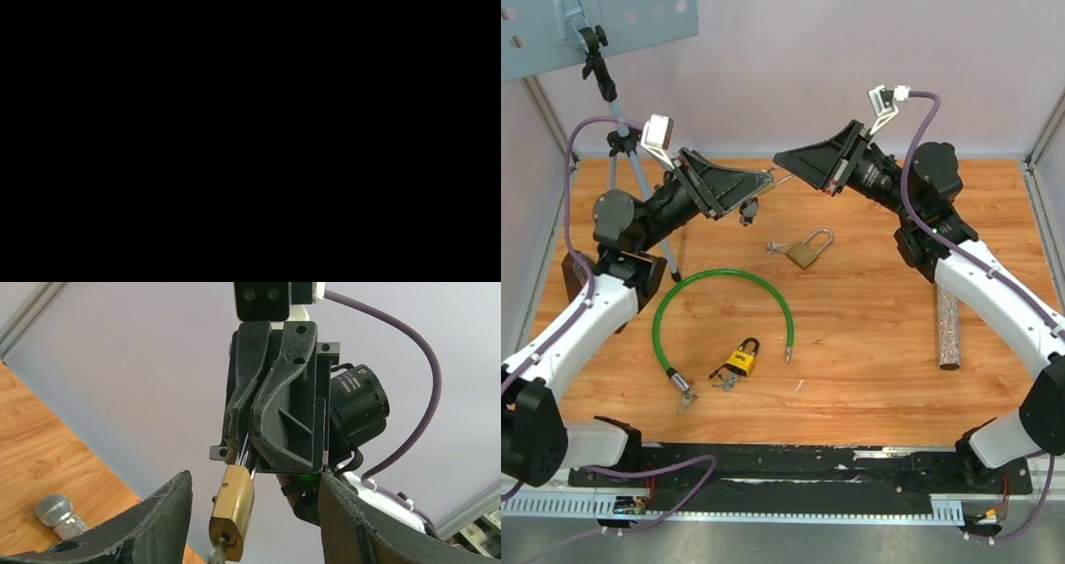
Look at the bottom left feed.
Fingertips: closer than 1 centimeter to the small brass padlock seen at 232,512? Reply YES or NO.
NO.
